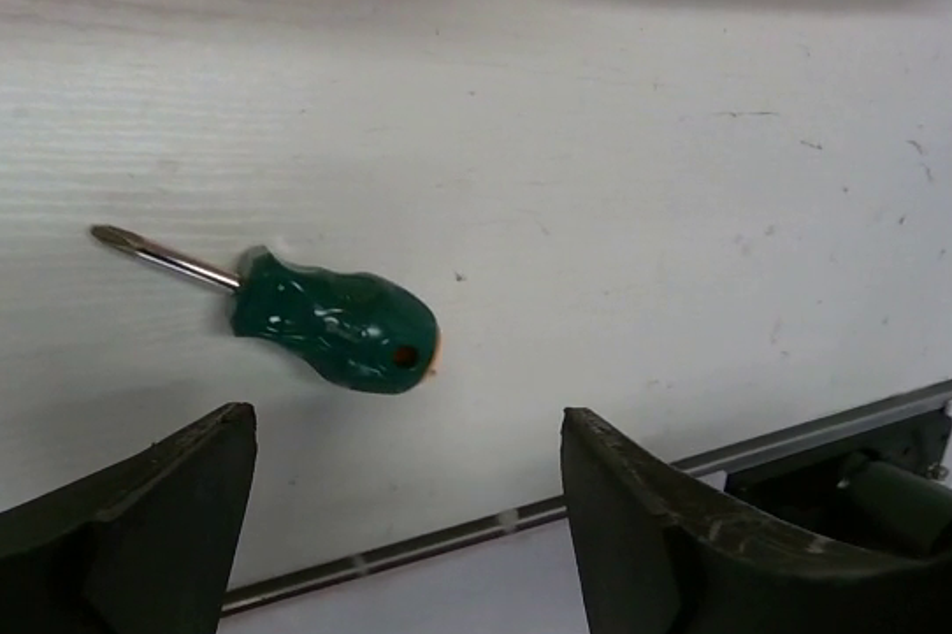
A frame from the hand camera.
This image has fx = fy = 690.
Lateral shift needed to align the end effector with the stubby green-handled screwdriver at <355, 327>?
1.5 cm to the left

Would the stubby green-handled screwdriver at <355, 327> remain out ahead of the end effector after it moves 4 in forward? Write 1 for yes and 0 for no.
0

